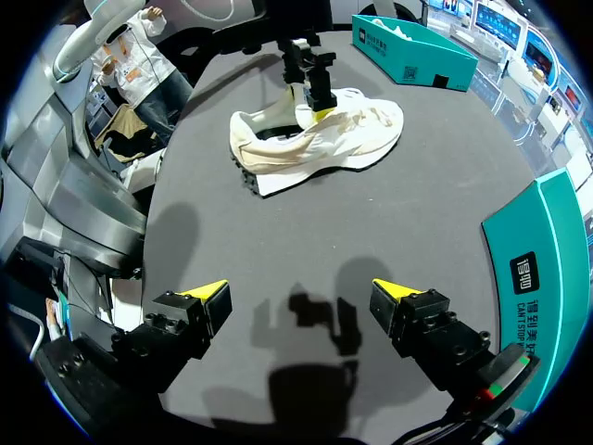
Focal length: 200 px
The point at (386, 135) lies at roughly 26.5 centimeters from the camera.
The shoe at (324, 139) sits 25.0 centimeters from the camera.
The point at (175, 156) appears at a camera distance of 38.0 centimeters.
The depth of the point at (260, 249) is 26.4 centimeters.
